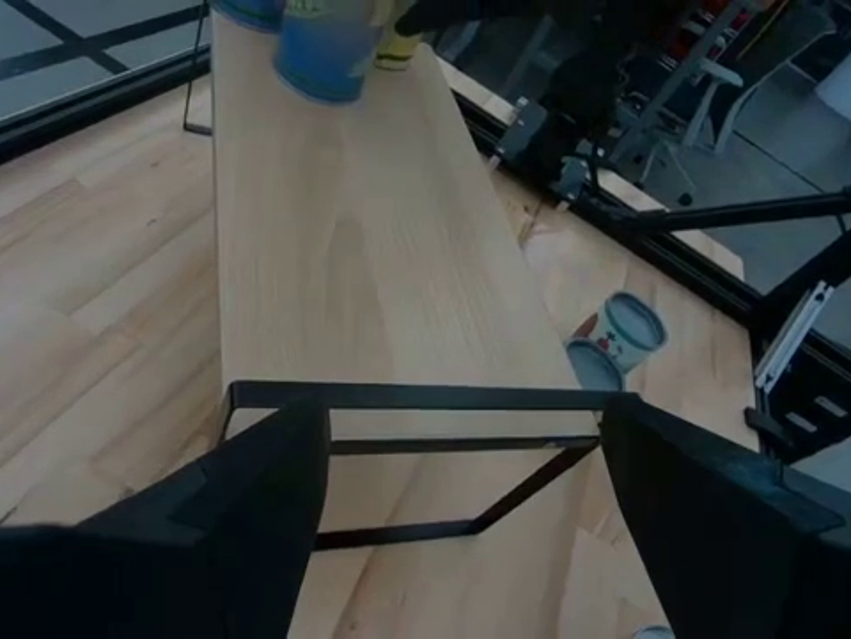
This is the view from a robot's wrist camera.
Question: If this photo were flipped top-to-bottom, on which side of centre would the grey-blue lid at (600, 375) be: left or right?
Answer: right

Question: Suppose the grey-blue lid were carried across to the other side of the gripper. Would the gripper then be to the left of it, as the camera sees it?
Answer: no

